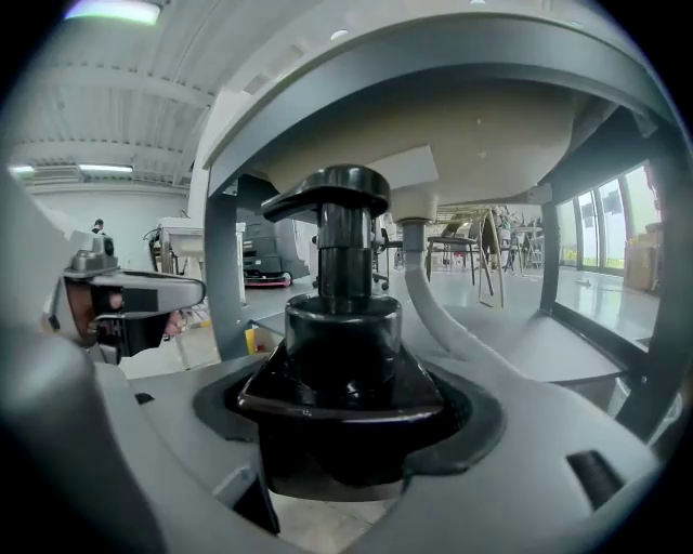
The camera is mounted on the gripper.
<question>So how far away from us is point (223, 233) in this picture? Give it in m.</question>
<answer>0.269</answer>
<question>Taking depth into account, what's the distance between point (217, 276) and point (267, 140)? Give it in m.</question>
<answer>0.248</answer>
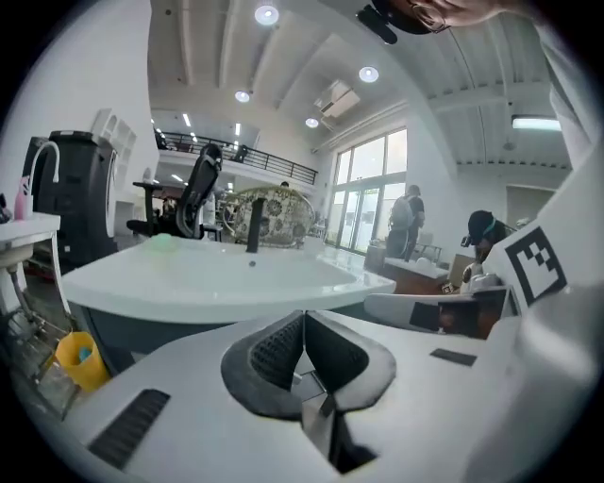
<question>So how far away from us is the sink at (208, 274) in this picture? Give it in m.</question>
<answer>0.248</answer>
<question>Taking depth into account, what's the distance between point (316, 116) and the sink at (208, 274)? Give it in m.</question>
<answer>6.890</answer>
